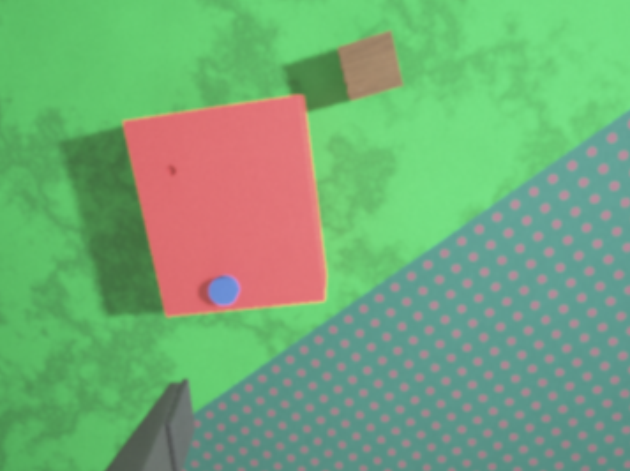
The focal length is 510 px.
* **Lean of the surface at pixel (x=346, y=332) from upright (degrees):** 90 deg
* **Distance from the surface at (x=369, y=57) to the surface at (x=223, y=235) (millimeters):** 189 millimetres
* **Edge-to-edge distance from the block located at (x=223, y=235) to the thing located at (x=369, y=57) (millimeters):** 39 millimetres
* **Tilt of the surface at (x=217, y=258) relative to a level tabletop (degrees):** 0 deg
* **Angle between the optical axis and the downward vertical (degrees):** 15 deg
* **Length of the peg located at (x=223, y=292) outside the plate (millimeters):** 10 millimetres
